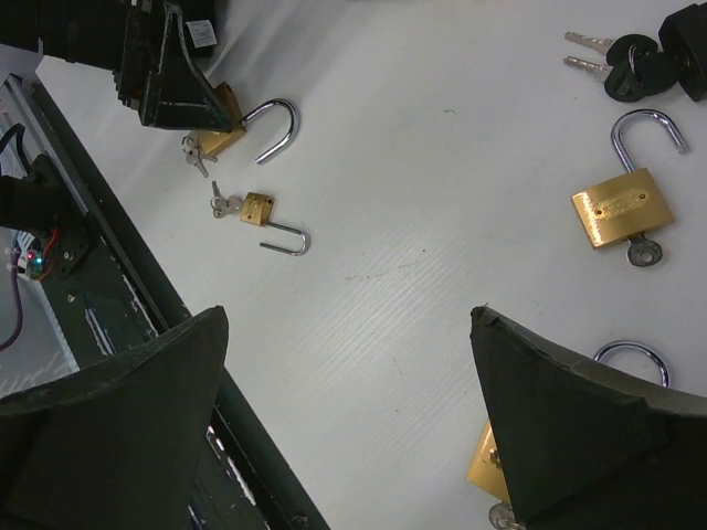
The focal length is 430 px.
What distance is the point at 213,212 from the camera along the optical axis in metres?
0.445

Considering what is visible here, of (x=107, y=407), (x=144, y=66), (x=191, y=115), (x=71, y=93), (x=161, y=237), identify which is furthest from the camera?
(x=71, y=93)

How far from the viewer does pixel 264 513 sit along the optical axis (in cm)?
36.6

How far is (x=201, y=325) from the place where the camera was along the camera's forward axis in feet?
0.407

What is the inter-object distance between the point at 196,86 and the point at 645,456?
0.408 metres

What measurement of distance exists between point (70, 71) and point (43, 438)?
733 mm

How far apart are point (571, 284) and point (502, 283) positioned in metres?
0.046

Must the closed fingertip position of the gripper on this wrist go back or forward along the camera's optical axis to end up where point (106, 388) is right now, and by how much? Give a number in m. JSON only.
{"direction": "back", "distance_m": 0.070}

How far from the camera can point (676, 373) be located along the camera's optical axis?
260mm

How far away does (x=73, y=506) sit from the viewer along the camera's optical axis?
70 mm

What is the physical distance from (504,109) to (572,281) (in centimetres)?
14.2

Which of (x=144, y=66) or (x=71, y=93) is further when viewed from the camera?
(x=71, y=93)

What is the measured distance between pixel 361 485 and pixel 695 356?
0.244 meters

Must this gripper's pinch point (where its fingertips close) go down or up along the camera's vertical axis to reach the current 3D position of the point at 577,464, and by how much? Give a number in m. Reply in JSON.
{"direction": "down", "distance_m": 0.020}

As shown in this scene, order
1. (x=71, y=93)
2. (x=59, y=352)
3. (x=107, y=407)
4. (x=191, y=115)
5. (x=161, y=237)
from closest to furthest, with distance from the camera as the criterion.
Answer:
(x=107, y=407), (x=191, y=115), (x=161, y=237), (x=59, y=352), (x=71, y=93)

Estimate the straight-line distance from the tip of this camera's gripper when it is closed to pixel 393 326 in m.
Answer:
0.200

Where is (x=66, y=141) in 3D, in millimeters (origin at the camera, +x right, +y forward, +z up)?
(-399, 594, 174)

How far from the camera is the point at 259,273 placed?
16.13 inches

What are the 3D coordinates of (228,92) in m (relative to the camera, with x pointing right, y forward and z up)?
(-0.131, 0.450, 0.183)

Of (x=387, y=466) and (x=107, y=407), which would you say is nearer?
(x=107, y=407)

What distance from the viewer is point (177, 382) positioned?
10.6cm

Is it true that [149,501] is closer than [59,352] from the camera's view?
Yes

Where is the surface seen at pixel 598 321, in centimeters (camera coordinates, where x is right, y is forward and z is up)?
(16.2, 28.4, -3.7)

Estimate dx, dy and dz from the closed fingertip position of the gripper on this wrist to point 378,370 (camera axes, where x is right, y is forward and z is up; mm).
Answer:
(22, 194, -66)

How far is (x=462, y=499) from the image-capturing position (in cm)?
30.1

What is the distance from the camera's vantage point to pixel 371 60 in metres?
0.395

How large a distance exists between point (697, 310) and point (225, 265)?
1.242 ft
